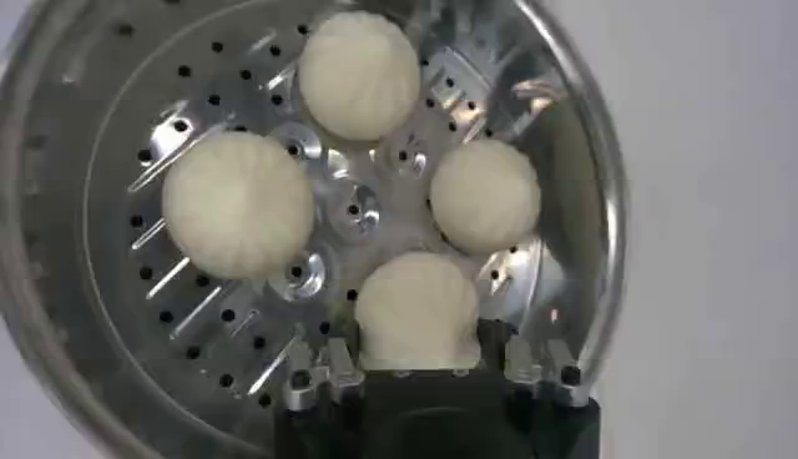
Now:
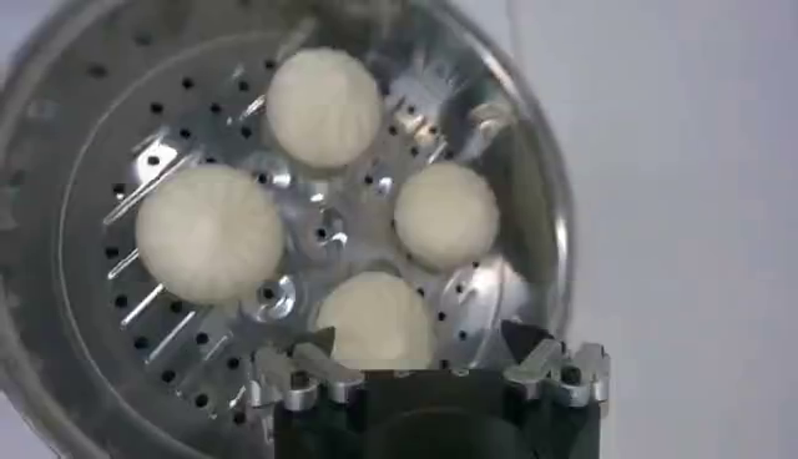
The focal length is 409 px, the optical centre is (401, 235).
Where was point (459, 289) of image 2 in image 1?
[494, 275]
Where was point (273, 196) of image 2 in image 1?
[305, 168]
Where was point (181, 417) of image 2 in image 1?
[205, 396]
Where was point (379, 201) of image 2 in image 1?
[414, 179]
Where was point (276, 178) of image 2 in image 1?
[307, 150]
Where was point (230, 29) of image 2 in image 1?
out of view
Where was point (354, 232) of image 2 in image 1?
[387, 211]
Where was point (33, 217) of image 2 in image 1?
[57, 182]
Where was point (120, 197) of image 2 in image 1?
[146, 165]
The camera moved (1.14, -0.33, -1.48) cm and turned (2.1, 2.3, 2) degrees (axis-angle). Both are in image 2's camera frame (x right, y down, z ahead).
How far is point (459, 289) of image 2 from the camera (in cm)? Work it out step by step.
In image 1: (494, 275)
Lens distortion: small
Without the rotation = (494, 275) rotated by (-2.1, -2.3, -2) degrees = (479, 287)
Parallax in x = 479 - 459 = 20 px
Pixels from centre = 479 - 401 = 78 px
Depth = (focal length * move right - pixels from centre * move ahead) / parallax = (409 * 1.14 - 78 * (-1.48)) / 20 = (466.26 - (-115.44)) / 20 = 581.7 / 20 = 29.1 cm
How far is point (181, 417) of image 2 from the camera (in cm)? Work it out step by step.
In image 1: (205, 396)
Lens distortion: small
Without the rotation = (205, 396) rotated by (-2.1, -2.3, -2) degrees = (187, 424)
Parallax in y = 424 - 417 = 7 px, too small to triangulate
Estimated depth ≈ 21.5 cm
